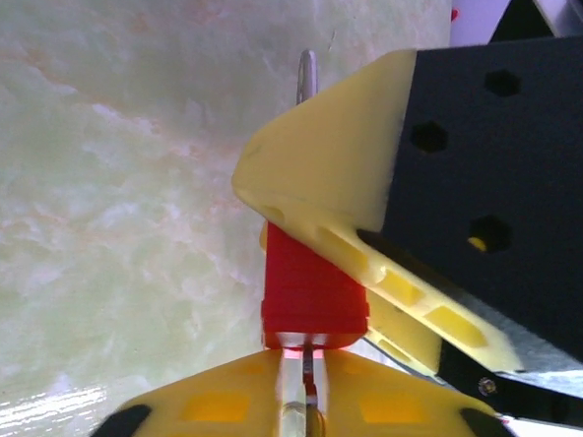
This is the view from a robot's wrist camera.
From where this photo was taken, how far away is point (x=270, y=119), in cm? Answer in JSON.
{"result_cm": 31.3}

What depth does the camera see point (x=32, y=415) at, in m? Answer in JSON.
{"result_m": 0.183}

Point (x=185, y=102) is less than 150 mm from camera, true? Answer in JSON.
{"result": false}

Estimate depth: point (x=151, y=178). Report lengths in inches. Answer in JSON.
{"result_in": 9.1}

